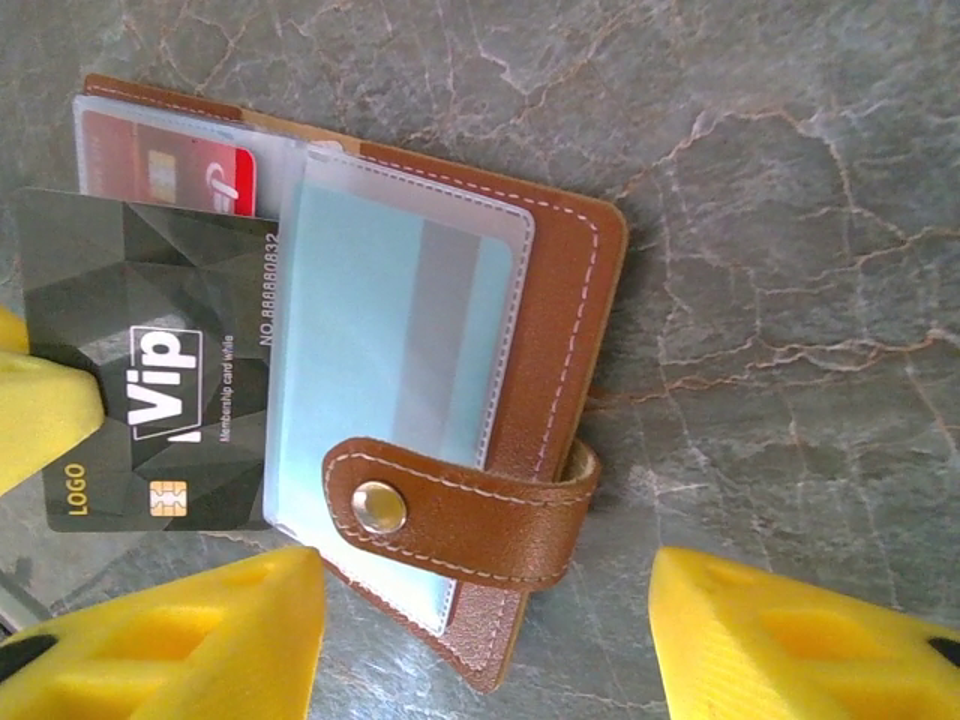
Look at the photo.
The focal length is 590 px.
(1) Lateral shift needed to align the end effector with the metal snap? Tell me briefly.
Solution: Looks like 1.8 centimeters left.
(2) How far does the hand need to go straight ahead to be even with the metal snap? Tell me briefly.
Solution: 0.7 centimeters.
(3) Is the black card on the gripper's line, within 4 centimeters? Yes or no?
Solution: no
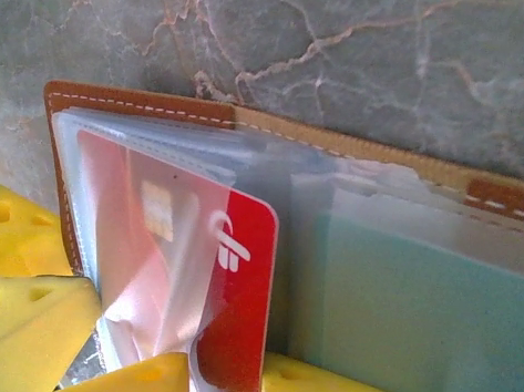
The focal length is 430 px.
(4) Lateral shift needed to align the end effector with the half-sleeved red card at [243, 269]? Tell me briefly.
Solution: Looks like 0.3 centimeters right.
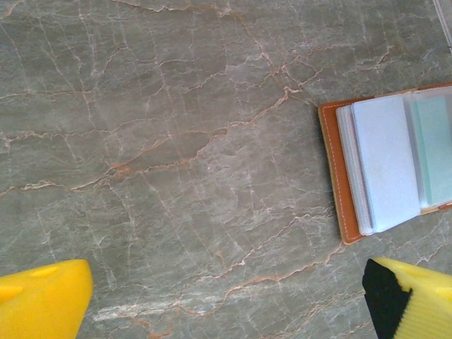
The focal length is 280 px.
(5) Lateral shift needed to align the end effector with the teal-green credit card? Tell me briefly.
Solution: Looks like 16.8 centimeters right.
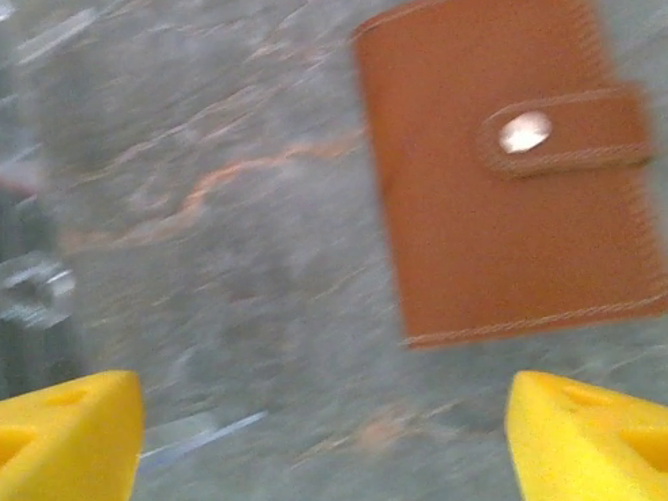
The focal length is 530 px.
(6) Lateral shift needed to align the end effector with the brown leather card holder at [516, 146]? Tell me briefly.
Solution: Looks like 5.2 centimeters right.
